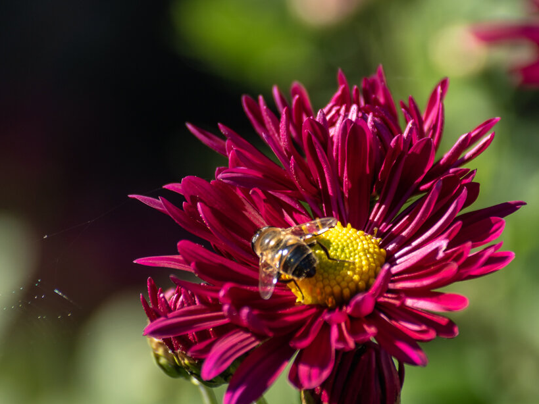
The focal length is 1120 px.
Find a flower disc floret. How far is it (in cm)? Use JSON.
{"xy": [341, 268], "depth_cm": 17.8}
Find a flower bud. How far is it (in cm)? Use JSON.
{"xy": [181, 344], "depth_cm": 16.9}
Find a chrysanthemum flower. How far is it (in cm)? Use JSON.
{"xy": [363, 247], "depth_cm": 18.1}
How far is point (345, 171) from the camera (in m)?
0.176
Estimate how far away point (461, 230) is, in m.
0.168
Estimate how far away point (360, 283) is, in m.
0.177
